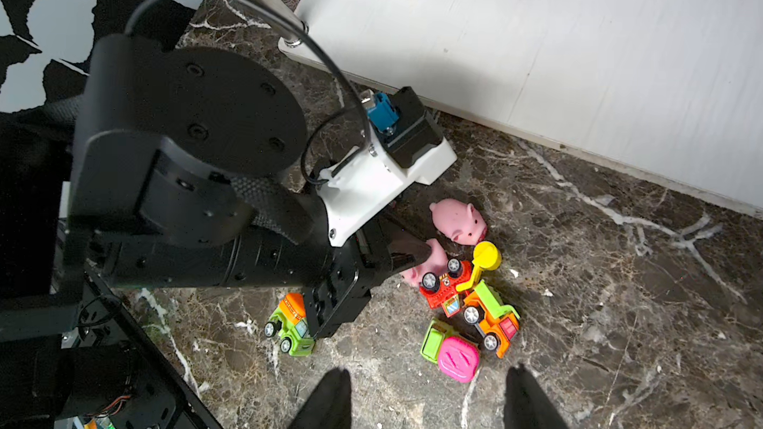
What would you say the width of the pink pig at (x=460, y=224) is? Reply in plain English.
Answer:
I'd put it at 0.030 meters.
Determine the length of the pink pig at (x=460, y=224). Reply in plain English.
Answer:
I'd put the pink pig at (x=460, y=224) at 0.047 meters.
